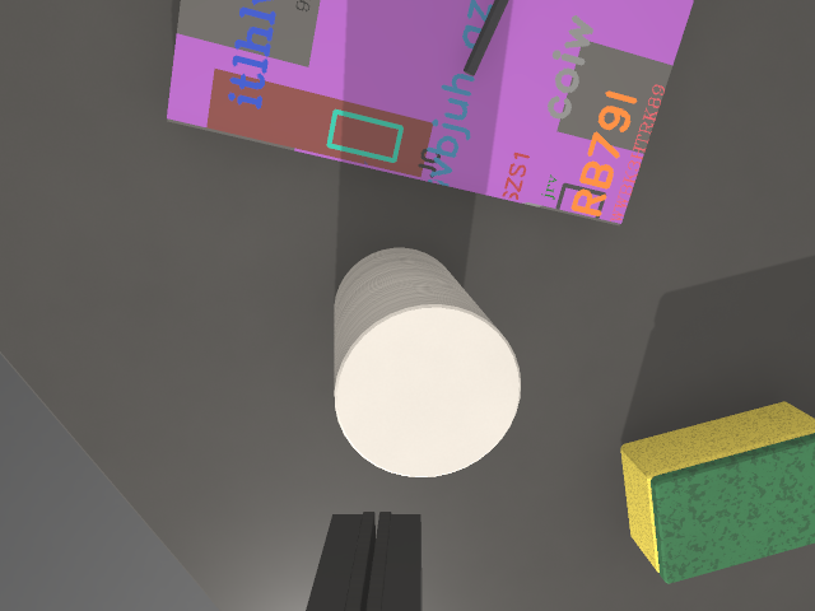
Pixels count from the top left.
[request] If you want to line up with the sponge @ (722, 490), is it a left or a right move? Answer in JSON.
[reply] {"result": "right"}
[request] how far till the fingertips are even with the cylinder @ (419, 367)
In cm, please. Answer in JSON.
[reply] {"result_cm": 6.0}
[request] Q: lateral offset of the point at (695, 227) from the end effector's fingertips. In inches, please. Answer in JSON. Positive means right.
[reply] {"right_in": 5.3}
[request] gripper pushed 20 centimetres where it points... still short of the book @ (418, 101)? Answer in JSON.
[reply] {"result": false}
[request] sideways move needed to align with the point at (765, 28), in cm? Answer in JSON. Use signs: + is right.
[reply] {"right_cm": 15.3}
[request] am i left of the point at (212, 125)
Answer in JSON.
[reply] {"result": false}
